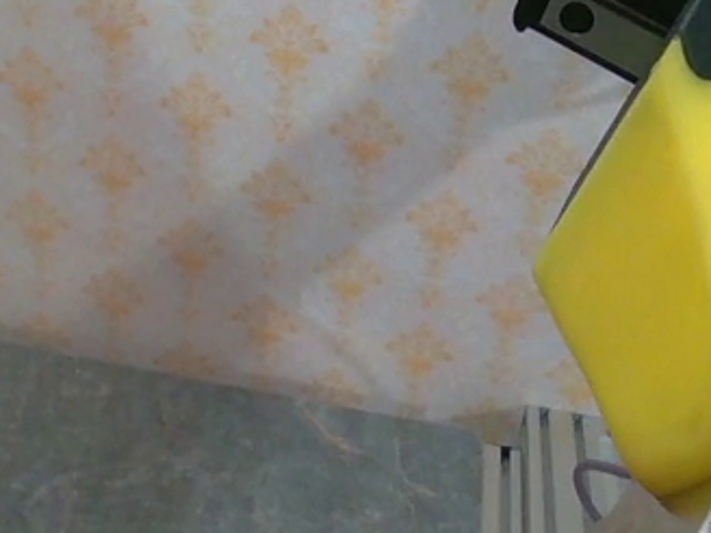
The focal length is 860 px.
> Estimate the camera's range to the surface at [317, 18].
(A) 111 cm
(B) 66 cm
(C) 39 cm
(D) 23 cm
(B) 66 cm
> Would you say the surface at [371, 495] lies more than 200 cm from where the camera is?
(A) No
(B) Yes
(A) No
> For my depth test, please say which of the surface at [621, 187] and the surface at [55, 89] is the farther object.
(A) the surface at [55, 89]
(B) the surface at [621, 187]
(A) the surface at [55, 89]
> I'd like the distance from the camera to the surface at [278, 152].
(A) 102 cm
(B) 71 cm
(C) 49 cm
(B) 71 cm
> How far is the surface at [571, 495] from where the picture was taken?
(A) 96 cm
(B) 66 cm
(C) 45 cm
(D) 31 cm
(B) 66 cm
> I'd like the distance from the camera to the surface at [14, 497].
(A) 57 cm
(B) 27 cm
(A) 57 cm
> How far is it from the surface at [14, 497] over to the surface at [55, 89]?
(A) 65 cm
(B) 240 cm
(C) 34 cm
(D) 125 cm
(C) 34 cm
